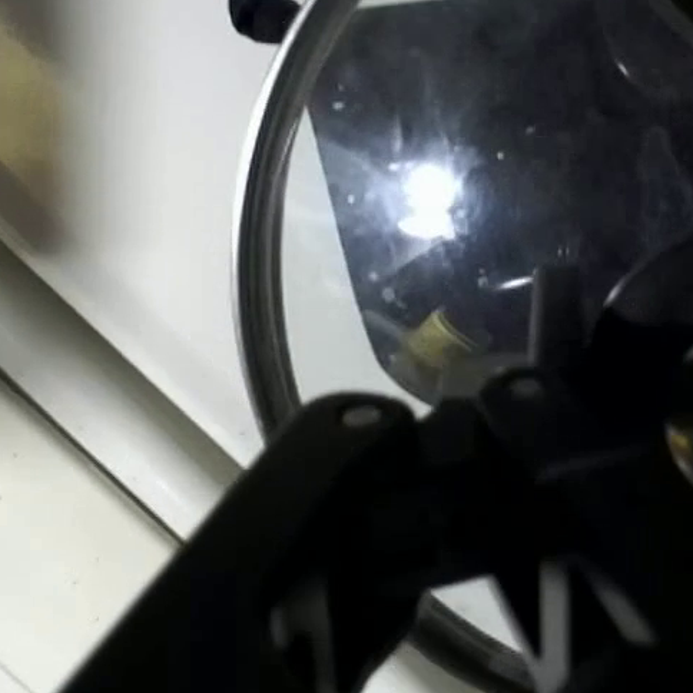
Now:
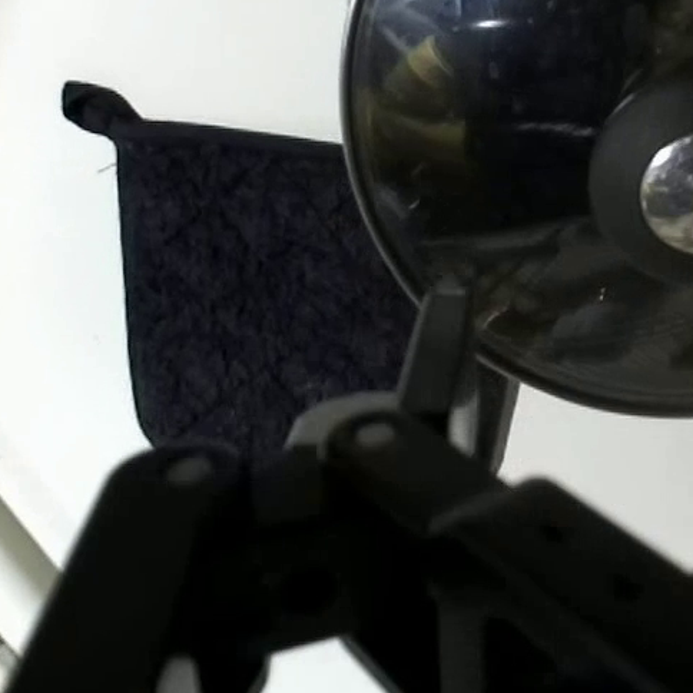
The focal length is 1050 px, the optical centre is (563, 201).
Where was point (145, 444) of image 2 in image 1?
[391, 384]
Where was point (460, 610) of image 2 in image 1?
on the gripper
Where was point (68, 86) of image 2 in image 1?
out of view
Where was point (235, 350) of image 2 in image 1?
hidden
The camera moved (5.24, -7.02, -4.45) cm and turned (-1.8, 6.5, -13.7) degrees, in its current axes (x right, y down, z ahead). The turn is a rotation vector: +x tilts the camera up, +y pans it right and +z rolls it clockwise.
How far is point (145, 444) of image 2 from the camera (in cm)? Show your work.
Same point in image 1: (391, 384)
Lens distortion: small
With the camera's turn undone = (391, 384) rotated by (1.8, -6.5, 13.7) degrees = (232, 294)
Shift in y = 294 - 444 = -150 px
Pixels from centre = 294 - 201 = 93 px
Depth = (focal length * move down - pixels from centre * move ahead) / shift = (1050 * (-7.02) - 93 * (-4.45)) / (-150) = (-7371 - (-413.85)) / (-150) = -6957.15 / (-150) = 46.4 cm
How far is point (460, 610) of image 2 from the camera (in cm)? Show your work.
Same point in image 1: it moves with the camera, so can't triangulate
Depth by eye: about 9.5 cm
